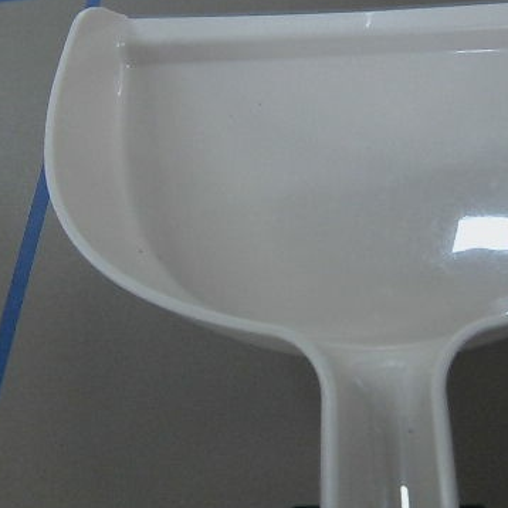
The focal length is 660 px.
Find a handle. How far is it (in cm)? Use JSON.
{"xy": [386, 427], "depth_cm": 15.5}
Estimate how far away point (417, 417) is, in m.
0.15
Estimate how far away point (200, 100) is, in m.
0.27
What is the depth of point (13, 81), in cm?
41.4
